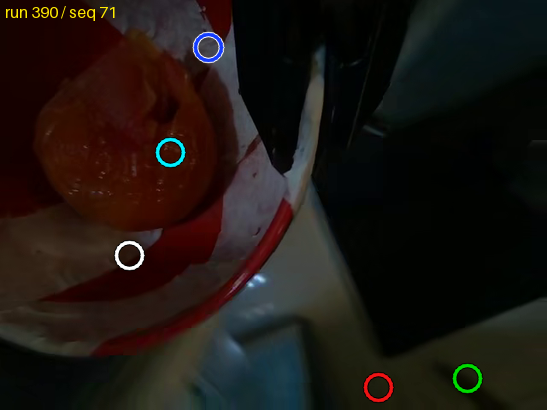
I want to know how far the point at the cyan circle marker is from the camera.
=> 13 centimetres.
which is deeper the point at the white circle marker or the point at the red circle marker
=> The point at the red circle marker.
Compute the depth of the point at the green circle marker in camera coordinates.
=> 69 centimetres.
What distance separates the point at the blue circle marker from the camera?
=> 14 centimetres.
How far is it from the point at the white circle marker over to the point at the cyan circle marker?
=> 5 centimetres.
